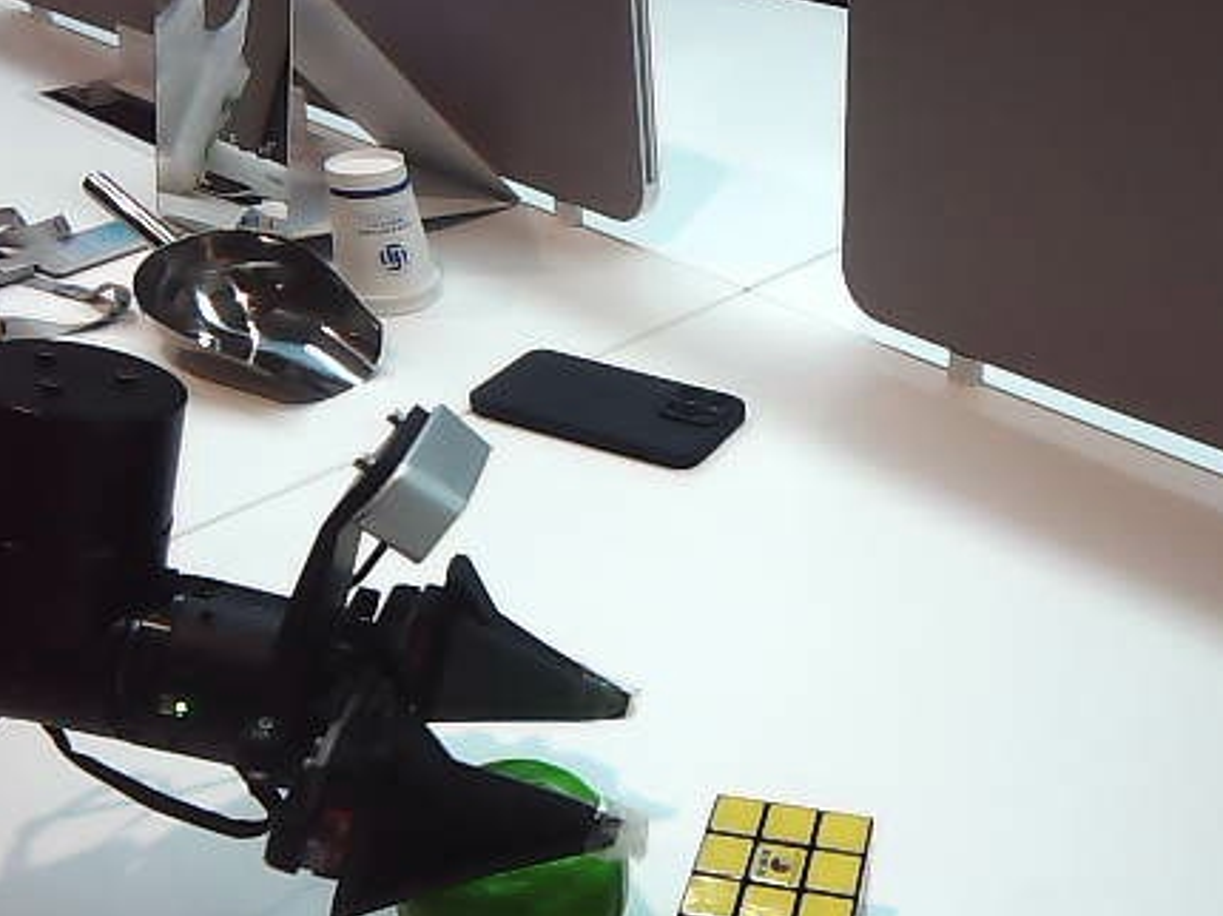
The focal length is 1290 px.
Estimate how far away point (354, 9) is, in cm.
111.2
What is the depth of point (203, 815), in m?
0.481
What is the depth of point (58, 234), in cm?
102.9
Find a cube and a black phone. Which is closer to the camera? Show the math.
Cube: pixel (777, 877), depth ≈ 43.3 cm
Black phone: pixel (570, 396), depth ≈ 80.5 cm
Compare the depths: 43.3 < 80.5
Answer: cube
